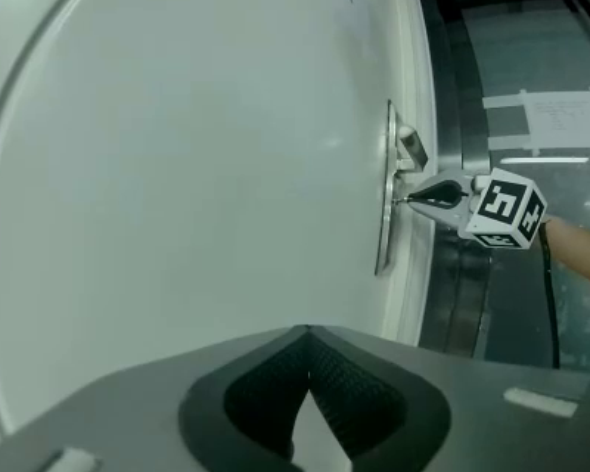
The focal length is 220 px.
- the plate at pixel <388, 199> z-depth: 14in.
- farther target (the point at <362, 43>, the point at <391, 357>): The point at <362, 43>.
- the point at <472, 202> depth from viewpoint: 10in.
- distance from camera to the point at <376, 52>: 13in.
